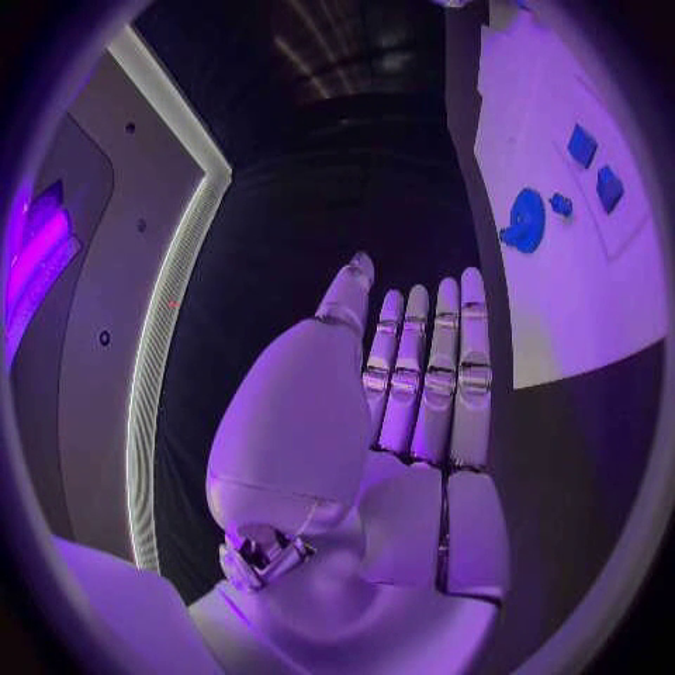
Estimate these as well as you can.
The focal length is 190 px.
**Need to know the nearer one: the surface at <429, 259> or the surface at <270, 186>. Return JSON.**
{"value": "surface at <429, 259>"}

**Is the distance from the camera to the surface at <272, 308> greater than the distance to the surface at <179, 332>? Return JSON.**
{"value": false}

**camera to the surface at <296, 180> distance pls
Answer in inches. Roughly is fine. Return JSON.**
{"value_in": 39}

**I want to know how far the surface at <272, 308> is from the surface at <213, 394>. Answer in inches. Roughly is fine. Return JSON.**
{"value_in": 20}

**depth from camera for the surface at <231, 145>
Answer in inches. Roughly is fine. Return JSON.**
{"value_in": 46}

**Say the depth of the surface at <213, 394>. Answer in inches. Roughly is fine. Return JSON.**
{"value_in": 34}

